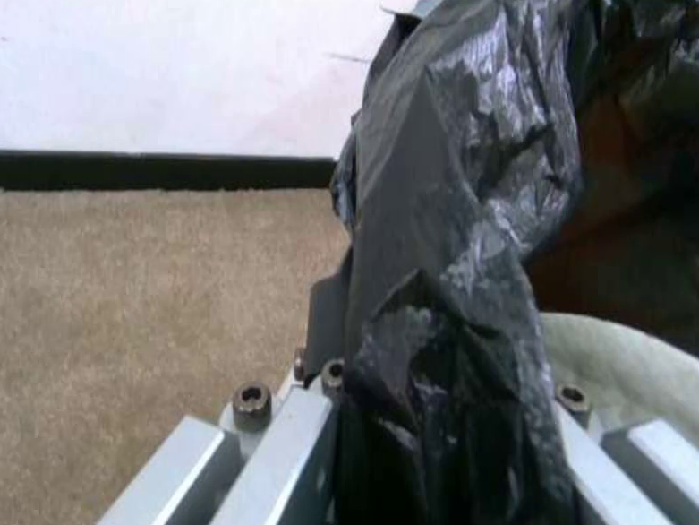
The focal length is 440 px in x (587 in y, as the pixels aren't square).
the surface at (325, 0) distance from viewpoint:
66.9 centimetres
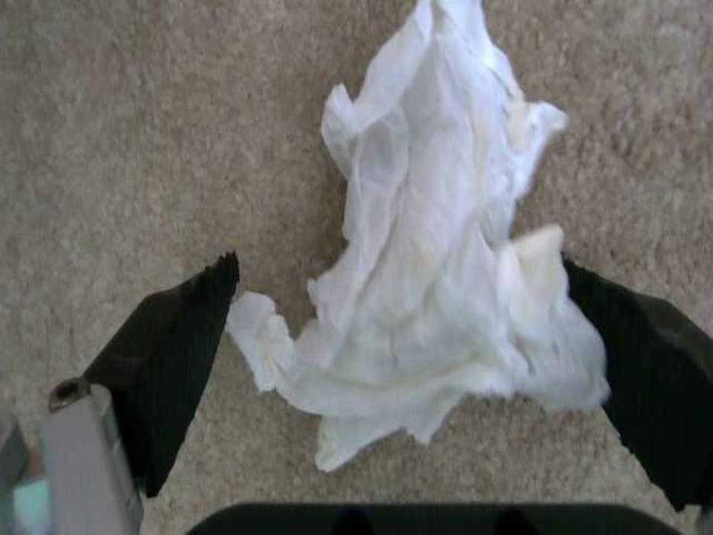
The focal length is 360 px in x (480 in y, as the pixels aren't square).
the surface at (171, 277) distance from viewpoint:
13.2 centimetres
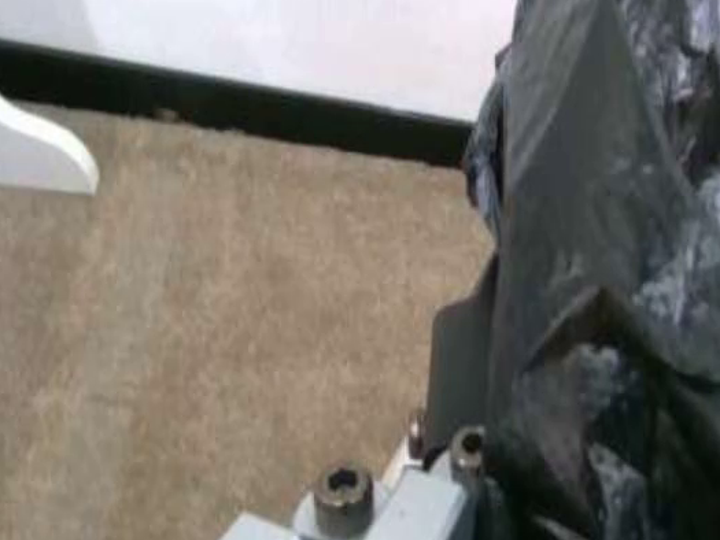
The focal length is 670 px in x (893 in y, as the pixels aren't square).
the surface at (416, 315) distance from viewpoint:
67.4 centimetres
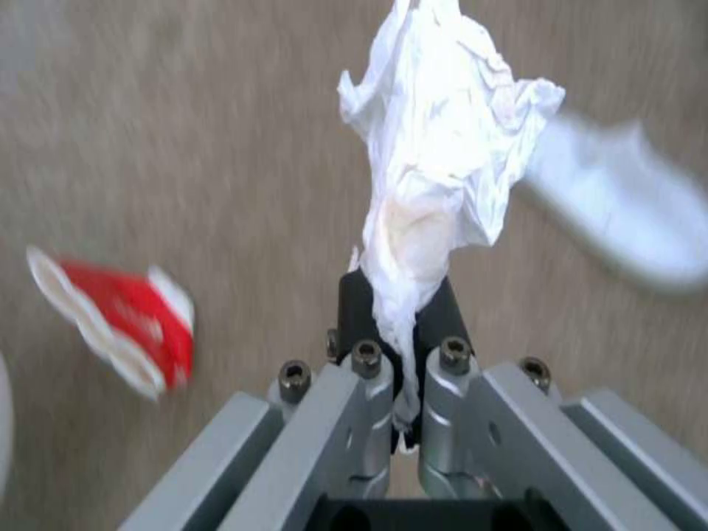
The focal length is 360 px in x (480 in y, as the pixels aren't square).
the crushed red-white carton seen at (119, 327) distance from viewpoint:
31.1 centimetres
